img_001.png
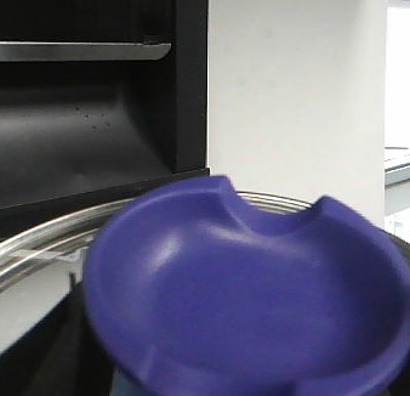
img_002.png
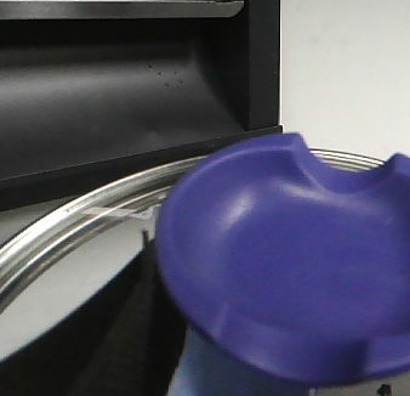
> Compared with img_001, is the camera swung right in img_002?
No.
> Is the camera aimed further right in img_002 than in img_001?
No.
